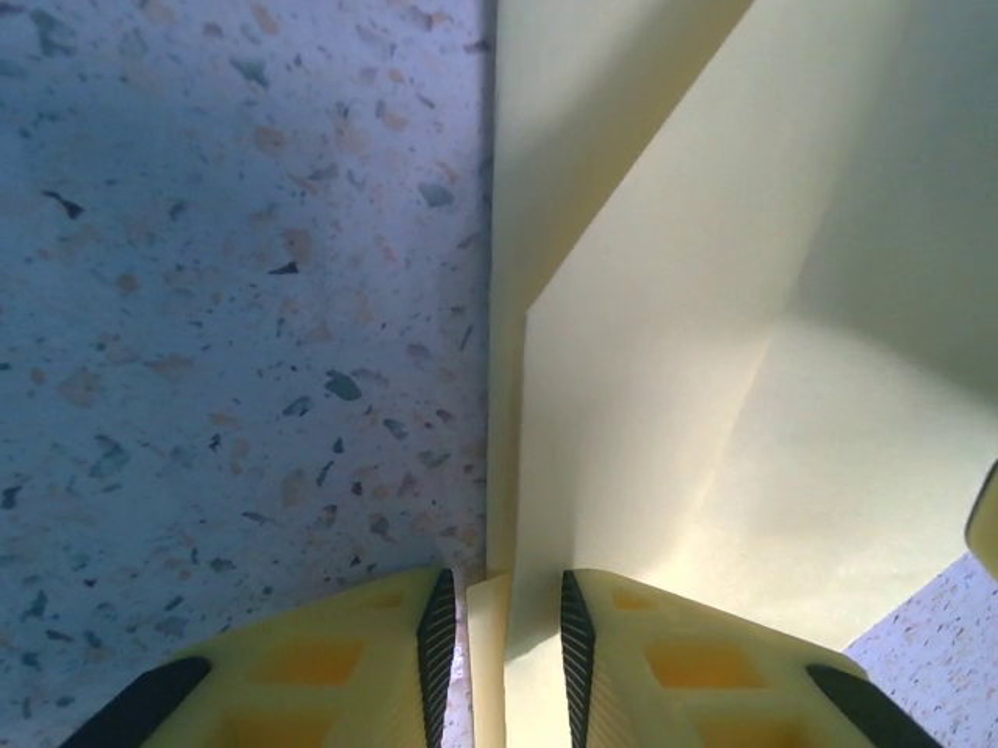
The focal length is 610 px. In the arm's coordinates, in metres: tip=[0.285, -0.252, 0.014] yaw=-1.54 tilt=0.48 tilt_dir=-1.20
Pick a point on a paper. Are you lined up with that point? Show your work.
Paper: at (746, 382)
Where the gripper would land: (496, 580)
Gap right in the image ≈ 0.047 m
Gap up in the image ≈ 0.028 m
Image right, in the arm's axes = (cos(yaw), sin(yaw)) = (cos(-1.54), sin(-1.54)) = (0.031, -1.000)
Image up, in the arm's axes = (-sin(yaw), cos(yaw)) = (1.000, 0.031)
Move = gap right · image right + gap up · image up = 0.047 · (0.031, -1.000) + 0.028 · (1.000, 0.031) = (0.029, -0.046) m
Target = tip + move = (0.285, -0.252) + (0.029, -0.046) = (0.314, -0.298) m
Length of the move = √(0.029² + (-0.046)²) = 0.054 m
Lined up (within 0.02 m)? 0.054 ≥ 0.02, so no
